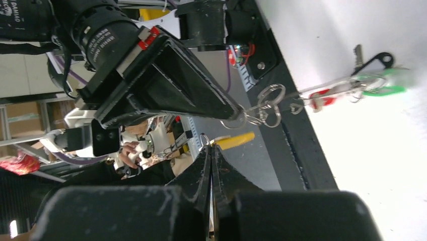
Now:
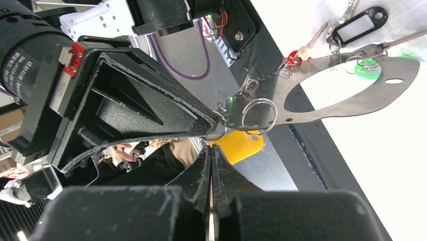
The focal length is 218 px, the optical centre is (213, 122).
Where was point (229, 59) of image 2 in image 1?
[248, 84]
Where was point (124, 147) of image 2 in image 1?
[129, 152]
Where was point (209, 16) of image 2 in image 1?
[238, 46]
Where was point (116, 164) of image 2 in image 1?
[116, 168]
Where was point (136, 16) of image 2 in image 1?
[183, 33]
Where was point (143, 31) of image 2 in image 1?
[186, 45]
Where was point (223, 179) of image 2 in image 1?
on the gripper
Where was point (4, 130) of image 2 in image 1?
[14, 118]
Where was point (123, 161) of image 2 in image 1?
[124, 166]
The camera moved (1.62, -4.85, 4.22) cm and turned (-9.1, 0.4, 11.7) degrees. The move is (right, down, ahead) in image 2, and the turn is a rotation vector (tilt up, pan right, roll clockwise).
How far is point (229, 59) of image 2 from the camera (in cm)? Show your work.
In image 1: (248, 84)
Lens distortion: small
Corrected for the turn = (248, 84) rotated by (9.1, -0.4, -11.7) degrees = (236, 41)
Shift in y = 41 - 59 = -18 px
Pixels from centre = 41 - 122 = -81 px
Depth = (focal length × move down - pixels from centre × move ahead) / shift = (218 × (-4.85) - (-81) × 4.22) / (-18) = (-1057.3 - (-341.82)) / (-18) = -715.48 / (-18) = 39.7 cm
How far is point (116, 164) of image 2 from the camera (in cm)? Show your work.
In image 1: (116, 168)
Lens distortion: small
Corrected for the turn = (116, 168) rotated by (9.1, -0.4, -11.7) degrees = (124, 151)
Shift in y = 151 - 164 = -13 px
Pixels from centre = 151 - 122 = 29 px
Depth = (focal length × move down - pixels from centre × move ahead) / shift = (218 × (-4.85) - 29 × 4.22) / (-13) = (-1057.3 - 122.38) / (-13) = -1179.68 / (-13) = 90.7 cm
